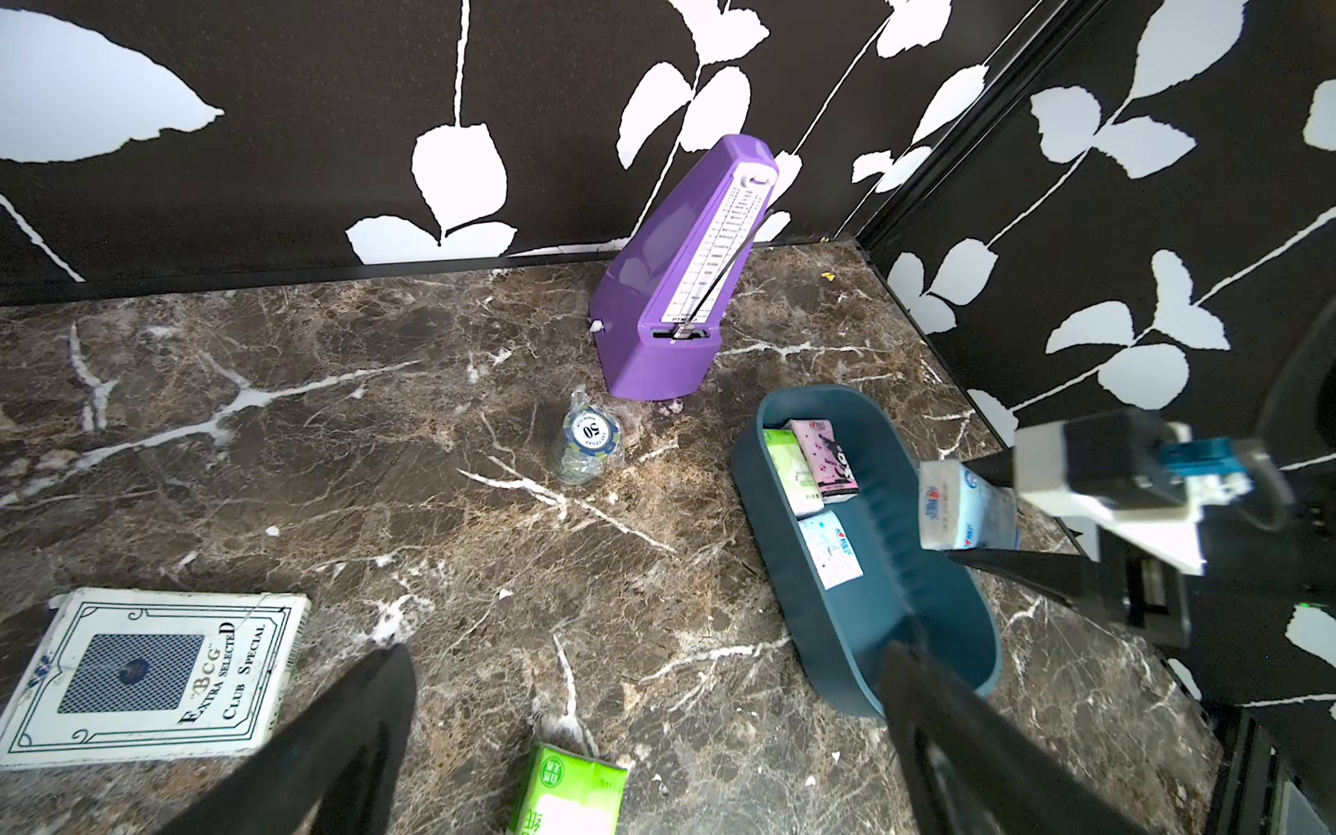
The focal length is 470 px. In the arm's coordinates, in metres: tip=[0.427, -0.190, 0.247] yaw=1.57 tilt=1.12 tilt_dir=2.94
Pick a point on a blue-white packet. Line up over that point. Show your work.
Blue-white packet: pixel (961, 506)
Spot straight below the gripper: (503, 728)
Error right in the image ≈ 0.233 m
Error up in the image ≈ 0.102 m
Image right, in the arm's axes = (cos(yaw), sin(yaw)) = (cos(1.57), sin(1.57)) = (0.001, 1.000)
Image up, in the arm's axes = (-sin(yaw), cos(yaw)) = (-1.000, 0.001)
Move = error right · image right + error up · image up = 0.233 · (0.001, 1.000) + 0.102 · (-1.000, 0.001) = (-0.102, 0.233) m
New position = tip + move = (0.427, -0.190) + (-0.102, 0.233) = (0.325, 0.043) m
Distance to move = √((-0.102)² + 0.233²) = 0.254 m
Lined up to begin with (within 0.02 m)? 0.254 ≥ 0.02, so no
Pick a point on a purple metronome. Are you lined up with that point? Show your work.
Purple metronome: pixel (671, 289)
Spot straight below the gripper: (503, 728)
Error right in the image ≈ 0.063 m
Error up in the image ≈ 0.256 m
Image right, in the arm's axes = (cos(yaw), sin(yaw)) = (cos(1.57), sin(1.57)) = (0.001, 1.000)
Image up, in the arm's axes = (-sin(yaw), cos(yaw)) = (-1.000, 0.001)
Move = error right · image right + error up · image up = 0.063 · (0.001, 1.000) + 0.256 · (-1.000, 0.001) = (-0.256, 0.063) m
New position = tip + move = (0.427, -0.190) + (-0.256, 0.063) = (0.171, -0.127) m
Distance to move = √((-0.256)² + 0.063²) = 0.264 m
Lined up (within 0.02 m)? 0.264 ≥ 0.02, so no
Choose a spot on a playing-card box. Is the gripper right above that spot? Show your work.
Playing-card box: pixel (145, 671)
Spot straight below the gripper: (503, 728)
Error right in the image ≈ -0.163 m
Error up in the image ≈ 0.017 m
Image right, in the arm's axes = (cos(yaw), sin(yaw)) = (cos(1.57), sin(1.57)) = (0.001, 1.000)
Image up, in the arm's axes = (-sin(yaw), cos(yaw)) = (-1.000, 0.001)
Move = error right · image right + error up · image up = -0.163 · (0.001, 1.000) + 0.017 · (-1.000, 0.001) = (-0.017, -0.163) m
New position = tip + move = (0.427, -0.190) + (-0.017, -0.163) = (0.410, -0.353) m
Distance to move = √((-0.017)² + (-0.163)²) = 0.164 m
Lined up (within 0.02 m)? 0.164 ≥ 0.02, so no
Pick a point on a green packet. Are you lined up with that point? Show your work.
Green packet: pixel (570, 792)
Spot straight below the gripper: (503, 728)
Error right in the image ≈ 0.036 m
Error up in the image ≈ -0.027 m
Image right, in the arm's axes = (cos(yaw), sin(yaw)) = (cos(1.57), sin(1.57)) = (0.001, 1.000)
Image up, in the arm's axes = (-sin(yaw), cos(yaw)) = (-1.000, 0.001)
Move = error right · image right + error up · image up = 0.036 · (0.001, 1.000) + (-0.027) · (-1.000, 0.001) = (0.027, 0.036) m
New position = tip + move = (0.427, -0.190) + (0.027, 0.036) = (0.454, -0.154) m
Distance to move = √(0.027² + 0.036²) = 0.045 m
Lined up (within 0.02 m)? 0.045 ≥ 0.02, so no
